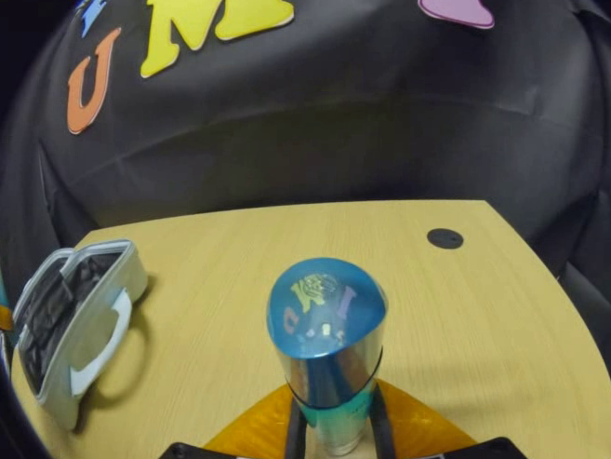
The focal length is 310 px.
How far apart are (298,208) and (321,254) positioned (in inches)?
7.03

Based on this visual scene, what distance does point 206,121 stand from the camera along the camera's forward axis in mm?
504

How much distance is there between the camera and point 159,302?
345 millimetres

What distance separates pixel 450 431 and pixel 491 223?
0.44 metres

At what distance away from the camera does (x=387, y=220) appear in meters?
0.46

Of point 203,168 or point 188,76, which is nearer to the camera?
point 188,76

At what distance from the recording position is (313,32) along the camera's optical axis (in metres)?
0.38

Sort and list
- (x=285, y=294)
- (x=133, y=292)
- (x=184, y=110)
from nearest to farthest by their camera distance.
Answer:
1. (x=285, y=294)
2. (x=133, y=292)
3. (x=184, y=110)

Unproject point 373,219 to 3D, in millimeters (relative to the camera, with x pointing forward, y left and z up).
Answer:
(468, -110, 20)

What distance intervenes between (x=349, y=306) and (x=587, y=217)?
2.863 ft

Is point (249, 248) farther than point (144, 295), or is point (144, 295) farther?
point (249, 248)

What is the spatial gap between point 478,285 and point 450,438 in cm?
27.0

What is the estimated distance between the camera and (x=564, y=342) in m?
0.19

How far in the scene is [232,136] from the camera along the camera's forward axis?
20.31 inches

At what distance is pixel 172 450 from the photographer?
6.3 centimetres

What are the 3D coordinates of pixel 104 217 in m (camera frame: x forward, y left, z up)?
(0.633, 0.526, 0.048)

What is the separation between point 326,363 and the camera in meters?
0.06

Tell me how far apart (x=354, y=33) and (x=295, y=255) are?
0.41m

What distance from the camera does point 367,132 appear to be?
18.87 inches

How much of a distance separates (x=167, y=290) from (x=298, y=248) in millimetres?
198

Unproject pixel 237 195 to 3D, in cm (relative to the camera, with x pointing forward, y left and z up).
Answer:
(59.3, 14.1, 7.9)

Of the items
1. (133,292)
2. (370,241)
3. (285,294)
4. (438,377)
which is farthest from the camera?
(370,241)
